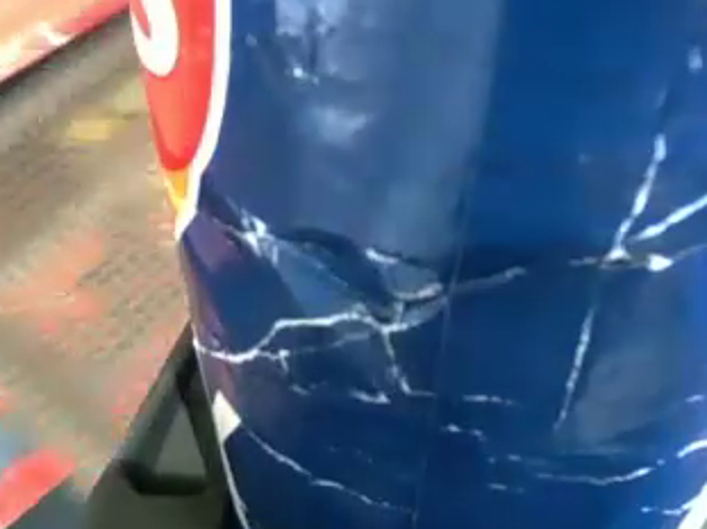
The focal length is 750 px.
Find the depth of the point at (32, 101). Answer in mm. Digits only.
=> 456
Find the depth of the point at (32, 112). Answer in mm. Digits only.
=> 459
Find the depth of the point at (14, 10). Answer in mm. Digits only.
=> 436
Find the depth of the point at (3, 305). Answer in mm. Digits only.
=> 439
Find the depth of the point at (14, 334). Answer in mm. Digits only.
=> 433
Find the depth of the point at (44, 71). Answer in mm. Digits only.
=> 456
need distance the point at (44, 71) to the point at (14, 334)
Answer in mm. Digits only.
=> 160
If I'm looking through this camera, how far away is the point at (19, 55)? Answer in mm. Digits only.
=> 440
